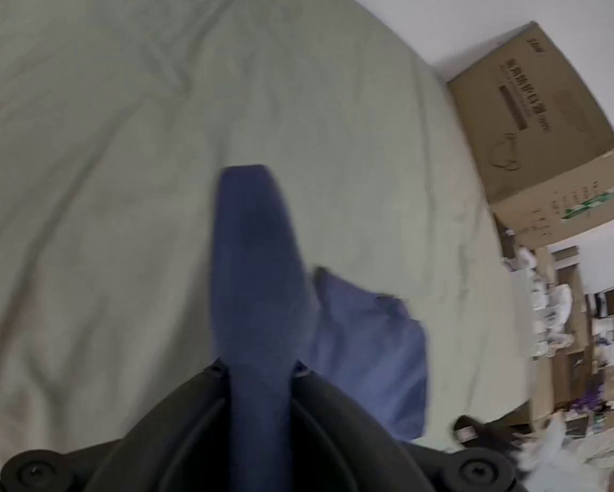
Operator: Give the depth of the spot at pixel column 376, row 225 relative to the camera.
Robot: 42.2cm
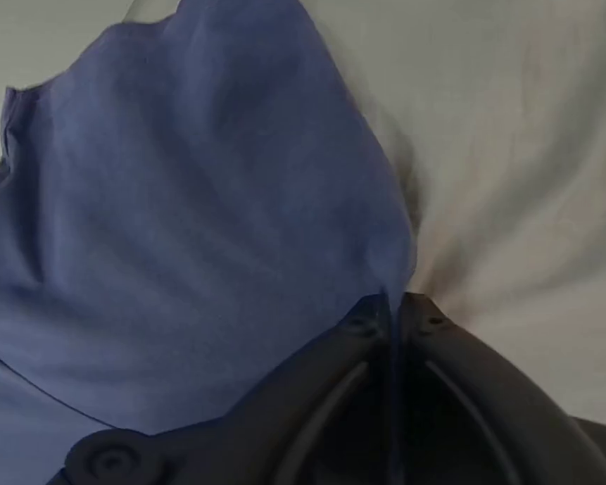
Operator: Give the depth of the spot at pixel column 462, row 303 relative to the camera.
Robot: 10.9cm
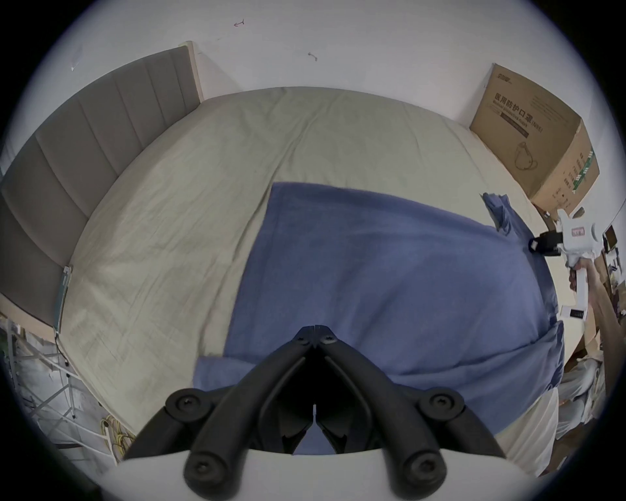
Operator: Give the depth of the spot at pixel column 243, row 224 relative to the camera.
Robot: 22.9cm
